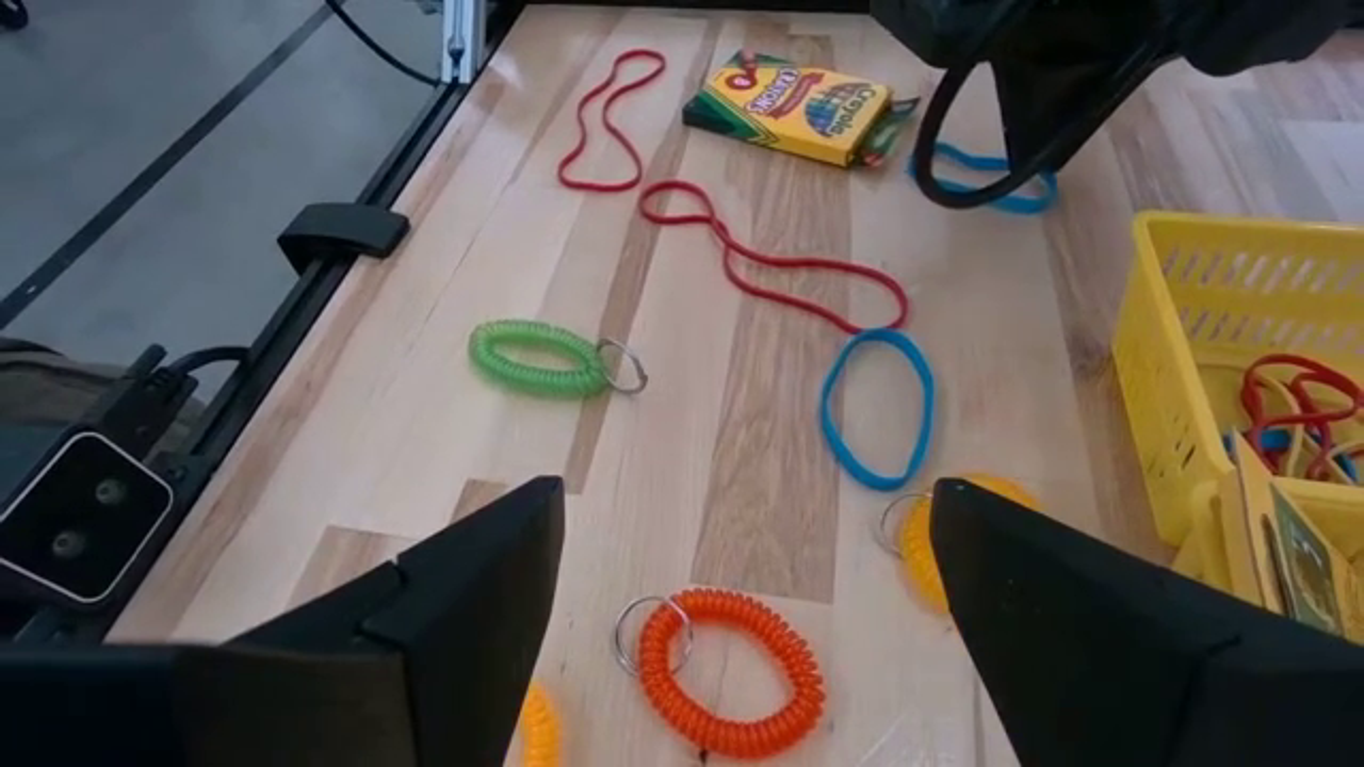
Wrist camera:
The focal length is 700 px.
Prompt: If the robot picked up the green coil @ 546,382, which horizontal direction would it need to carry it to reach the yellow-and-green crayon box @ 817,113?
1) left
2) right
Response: 2) right

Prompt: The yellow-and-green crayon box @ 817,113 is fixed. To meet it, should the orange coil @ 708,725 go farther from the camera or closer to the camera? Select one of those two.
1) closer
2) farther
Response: 2) farther

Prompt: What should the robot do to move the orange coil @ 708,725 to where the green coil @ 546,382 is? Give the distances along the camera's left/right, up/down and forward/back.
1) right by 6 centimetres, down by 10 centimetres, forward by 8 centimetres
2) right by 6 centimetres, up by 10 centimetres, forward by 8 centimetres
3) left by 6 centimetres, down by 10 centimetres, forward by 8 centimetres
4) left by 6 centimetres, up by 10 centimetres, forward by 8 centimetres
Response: 4) left by 6 centimetres, up by 10 centimetres, forward by 8 centimetres

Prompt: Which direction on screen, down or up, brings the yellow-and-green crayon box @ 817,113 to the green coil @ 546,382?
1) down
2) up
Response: 1) down

